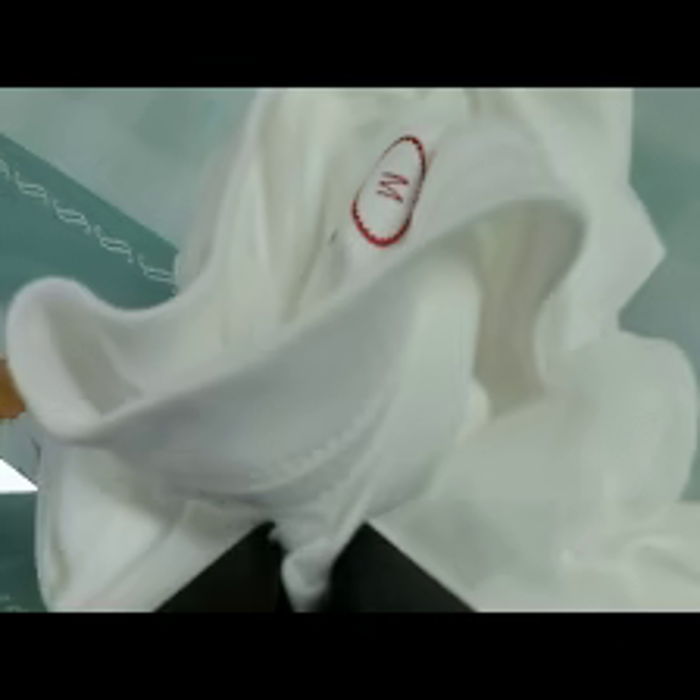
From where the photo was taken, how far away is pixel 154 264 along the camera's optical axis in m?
0.414

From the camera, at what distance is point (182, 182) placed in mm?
406

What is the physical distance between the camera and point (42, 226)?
0.435 m

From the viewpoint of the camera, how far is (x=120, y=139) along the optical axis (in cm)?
41.9

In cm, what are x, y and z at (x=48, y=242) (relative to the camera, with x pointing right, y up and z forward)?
(-15.4, 8.9, 43.5)

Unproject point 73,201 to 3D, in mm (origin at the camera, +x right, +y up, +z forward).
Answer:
(-138, 113, 430)

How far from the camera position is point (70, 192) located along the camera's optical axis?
43.0cm

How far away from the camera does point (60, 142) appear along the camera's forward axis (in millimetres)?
431

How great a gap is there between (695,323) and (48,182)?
35.9 cm

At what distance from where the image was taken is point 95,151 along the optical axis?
42.5 centimetres

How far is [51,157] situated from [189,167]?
9.4 centimetres

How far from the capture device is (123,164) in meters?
0.420

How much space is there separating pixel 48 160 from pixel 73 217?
3.9 cm

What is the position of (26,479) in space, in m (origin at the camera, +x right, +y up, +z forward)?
(-0.175, -0.057, 0.453)

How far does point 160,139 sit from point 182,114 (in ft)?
0.064

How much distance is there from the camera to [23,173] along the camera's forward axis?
17.15 inches
